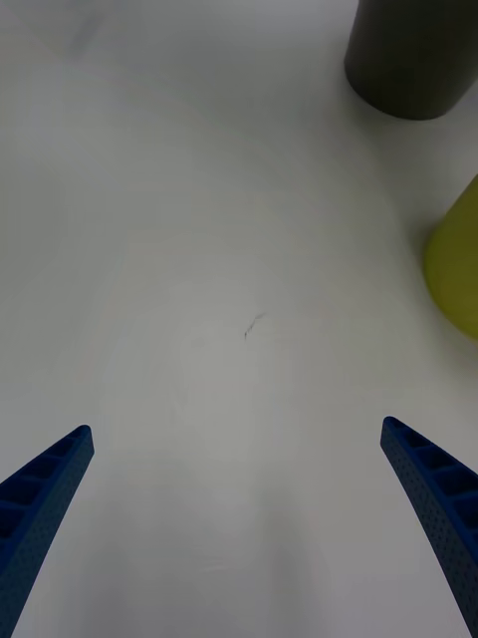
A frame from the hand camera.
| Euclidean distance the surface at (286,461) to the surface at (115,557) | 14.3 centimetres |
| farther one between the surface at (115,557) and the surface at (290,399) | the surface at (290,399) |
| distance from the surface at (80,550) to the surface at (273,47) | 59.1 centimetres |
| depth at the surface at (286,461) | 31.3 centimetres |
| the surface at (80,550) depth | 27.1 centimetres |
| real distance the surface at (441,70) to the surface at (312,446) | 42.8 centimetres |
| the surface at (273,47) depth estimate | 50.5 centimetres |
